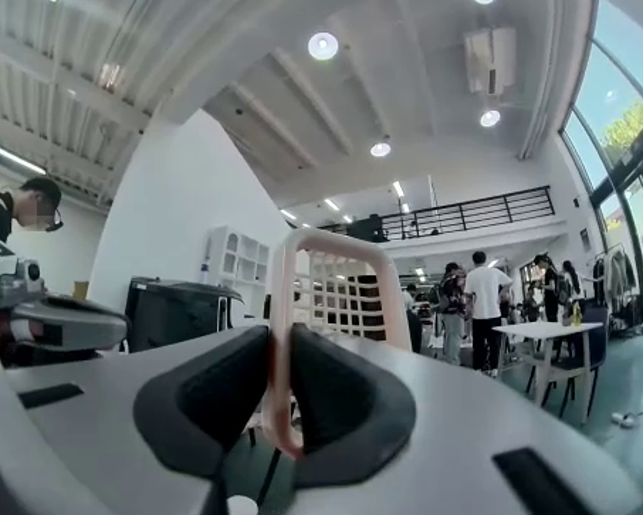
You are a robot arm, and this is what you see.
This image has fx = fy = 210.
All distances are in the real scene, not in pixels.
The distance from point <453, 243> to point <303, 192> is 16.3 ft.
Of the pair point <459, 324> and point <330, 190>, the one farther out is point <330, 190>.
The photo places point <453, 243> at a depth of 16.7 ft.
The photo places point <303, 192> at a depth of 24.1 ft.
